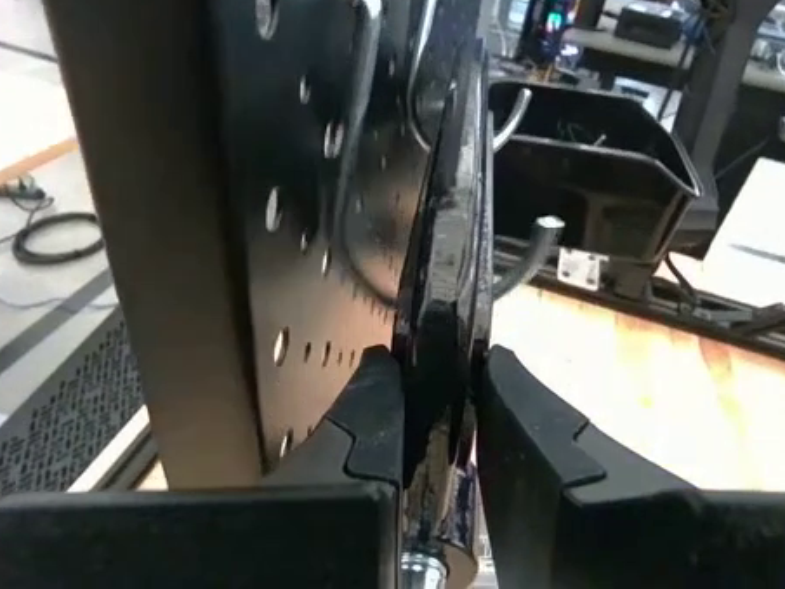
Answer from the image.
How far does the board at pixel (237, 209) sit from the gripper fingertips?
Something like 5.5 centimetres.
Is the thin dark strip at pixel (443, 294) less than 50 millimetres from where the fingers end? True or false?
true
